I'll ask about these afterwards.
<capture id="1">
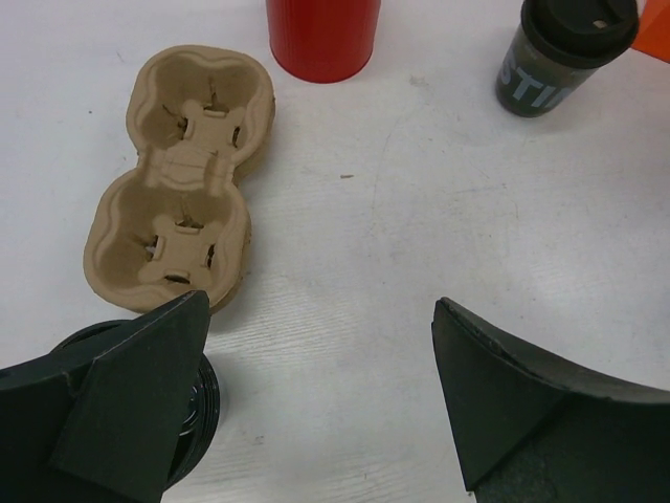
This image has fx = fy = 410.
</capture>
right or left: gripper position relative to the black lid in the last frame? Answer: Left.
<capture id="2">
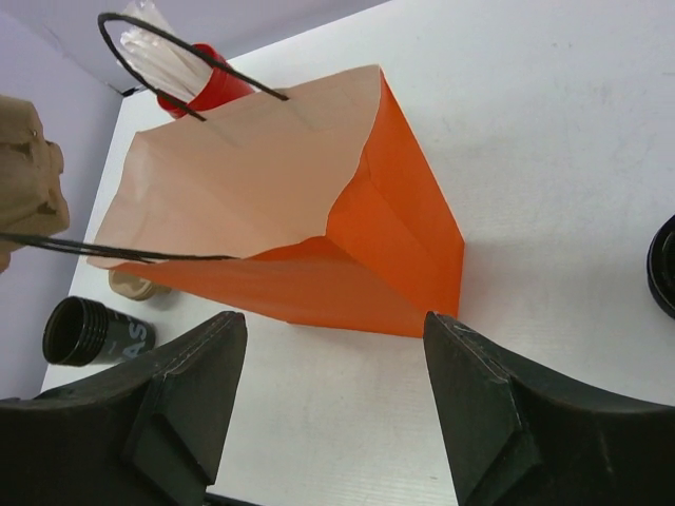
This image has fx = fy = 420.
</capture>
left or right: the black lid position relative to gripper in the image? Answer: Right.
